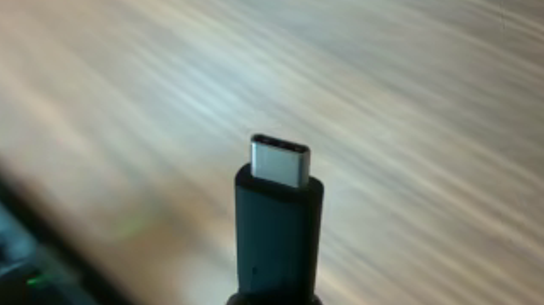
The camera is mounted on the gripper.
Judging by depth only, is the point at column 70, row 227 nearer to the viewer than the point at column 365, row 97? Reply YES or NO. NO
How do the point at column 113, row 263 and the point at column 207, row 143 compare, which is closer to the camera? The point at column 207, row 143 is nearer the lens.
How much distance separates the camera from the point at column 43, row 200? Depth: 41.4 centimetres.
